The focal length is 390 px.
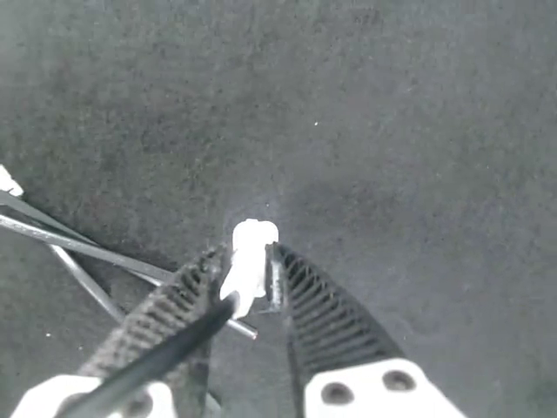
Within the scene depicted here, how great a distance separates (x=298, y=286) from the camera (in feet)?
0.354

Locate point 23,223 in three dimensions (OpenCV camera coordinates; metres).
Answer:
(-0.103, 0.008, 0.164)

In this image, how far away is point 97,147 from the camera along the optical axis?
0.160 metres

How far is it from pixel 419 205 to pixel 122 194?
12.6 centimetres

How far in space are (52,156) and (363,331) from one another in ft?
0.453

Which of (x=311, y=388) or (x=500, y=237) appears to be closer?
(x=311, y=388)

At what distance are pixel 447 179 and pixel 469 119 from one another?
0.026 m

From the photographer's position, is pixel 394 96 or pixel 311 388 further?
pixel 394 96

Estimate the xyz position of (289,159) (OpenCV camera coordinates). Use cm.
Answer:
(0.7, -1.8, 16.4)

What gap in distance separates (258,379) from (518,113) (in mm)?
161

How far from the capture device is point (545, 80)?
0.162 meters

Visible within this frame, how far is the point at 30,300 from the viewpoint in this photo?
0.171 meters

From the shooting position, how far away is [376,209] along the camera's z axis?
170mm

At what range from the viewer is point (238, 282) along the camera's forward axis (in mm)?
116

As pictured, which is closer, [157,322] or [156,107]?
[157,322]

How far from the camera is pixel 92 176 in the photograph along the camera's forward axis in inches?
6.38

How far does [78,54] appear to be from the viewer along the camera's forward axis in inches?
6.01

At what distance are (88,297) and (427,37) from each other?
0.581ft

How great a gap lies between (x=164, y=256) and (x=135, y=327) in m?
0.081

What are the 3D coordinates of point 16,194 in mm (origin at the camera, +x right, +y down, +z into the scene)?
(-105, -3, 161)

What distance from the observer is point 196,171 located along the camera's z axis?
0.163 meters
